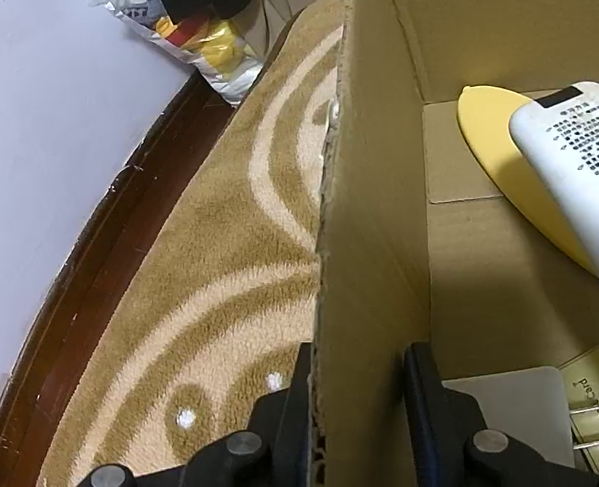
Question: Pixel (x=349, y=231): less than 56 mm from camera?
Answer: no

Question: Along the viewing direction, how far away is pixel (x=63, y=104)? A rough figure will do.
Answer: 845 mm

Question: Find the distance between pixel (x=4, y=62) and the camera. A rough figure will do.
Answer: 703 mm

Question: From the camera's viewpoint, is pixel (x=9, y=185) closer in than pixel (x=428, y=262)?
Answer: no

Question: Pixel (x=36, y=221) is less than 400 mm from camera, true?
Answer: no

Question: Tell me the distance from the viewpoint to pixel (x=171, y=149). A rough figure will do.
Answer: 1105 mm

